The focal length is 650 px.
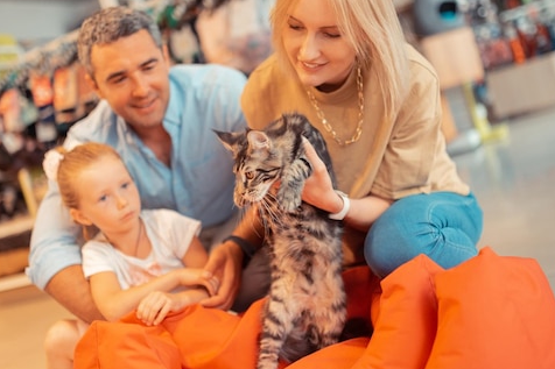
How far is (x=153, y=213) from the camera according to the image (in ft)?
6.99

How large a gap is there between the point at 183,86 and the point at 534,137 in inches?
157

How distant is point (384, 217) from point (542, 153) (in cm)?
328

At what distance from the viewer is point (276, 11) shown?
66.8 inches

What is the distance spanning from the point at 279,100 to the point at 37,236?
0.94 m

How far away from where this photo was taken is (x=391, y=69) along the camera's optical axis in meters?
1.64

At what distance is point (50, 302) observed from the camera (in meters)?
4.35

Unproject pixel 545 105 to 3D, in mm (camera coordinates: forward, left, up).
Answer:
(7274, -2951, 877)

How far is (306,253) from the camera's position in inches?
64.2

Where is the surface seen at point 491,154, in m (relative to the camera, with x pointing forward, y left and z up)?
(5.34, -1.73, 0.25)

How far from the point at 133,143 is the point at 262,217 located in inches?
31.3

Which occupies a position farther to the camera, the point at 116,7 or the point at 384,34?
the point at 116,7

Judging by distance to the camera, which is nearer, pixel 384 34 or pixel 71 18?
pixel 384 34

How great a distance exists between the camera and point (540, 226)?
2.92m

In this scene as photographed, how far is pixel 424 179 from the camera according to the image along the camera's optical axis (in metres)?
1.86

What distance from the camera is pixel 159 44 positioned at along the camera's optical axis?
2175 millimetres

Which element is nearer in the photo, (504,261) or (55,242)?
(504,261)

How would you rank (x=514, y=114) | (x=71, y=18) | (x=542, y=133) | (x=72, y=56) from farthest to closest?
(x=71, y=18), (x=514, y=114), (x=542, y=133), (x=72, y=56)

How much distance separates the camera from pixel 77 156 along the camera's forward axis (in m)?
1.94

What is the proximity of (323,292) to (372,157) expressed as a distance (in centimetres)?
41

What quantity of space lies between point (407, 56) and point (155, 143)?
3.25 ft

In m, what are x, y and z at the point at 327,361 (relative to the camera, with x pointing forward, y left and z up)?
(1.56, -0.12, -0.42)

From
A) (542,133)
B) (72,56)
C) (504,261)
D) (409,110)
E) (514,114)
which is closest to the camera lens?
(504,261)
